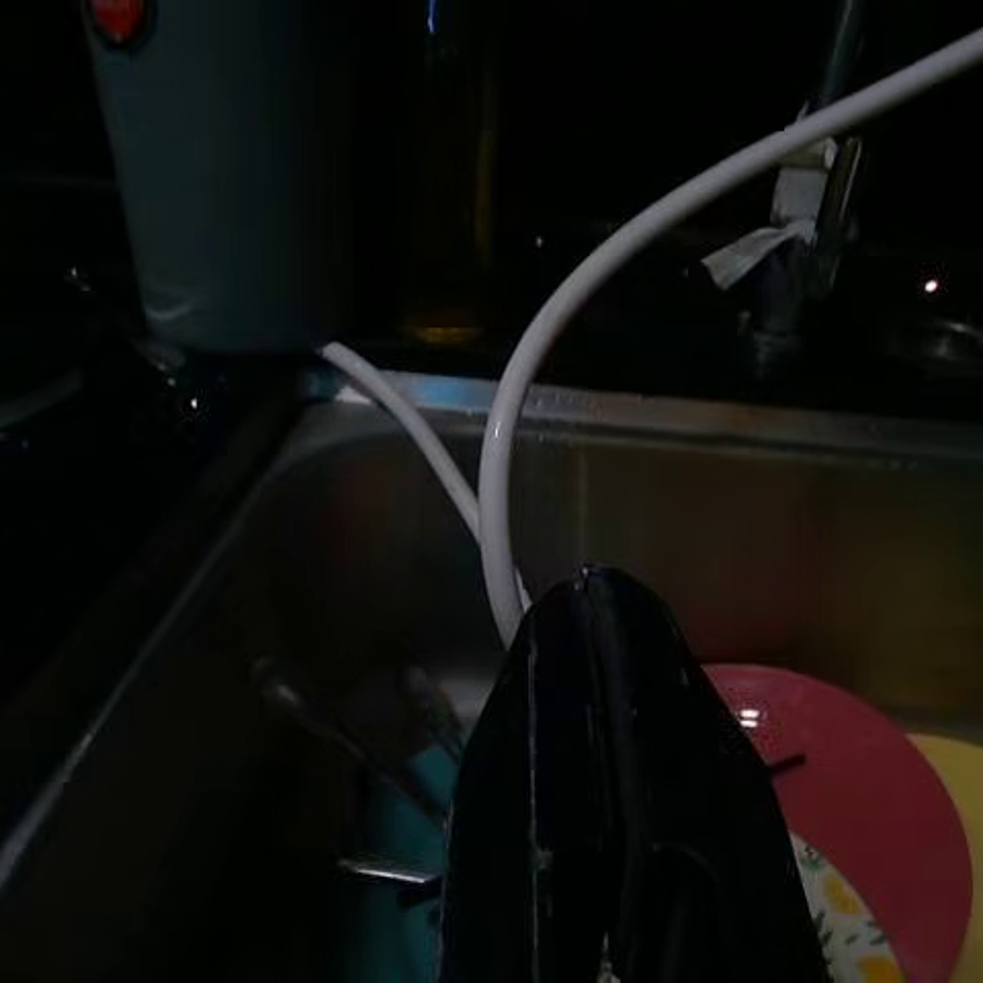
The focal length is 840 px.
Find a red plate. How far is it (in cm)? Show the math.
Position in the image: (865, 797)
Opposite edges: (760, 667), (965, 933)
Size in pixels = √((965 − 760)² + (933 − 667)²) = 336 px
Physical size ≈ 16.0 cm
Depth = focal length × physical size / size in pixels = 840 × 16.0 / 336 = 40.0 cm
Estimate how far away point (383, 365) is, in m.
0.450
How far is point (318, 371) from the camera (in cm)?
44.4
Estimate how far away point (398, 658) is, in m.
0.481
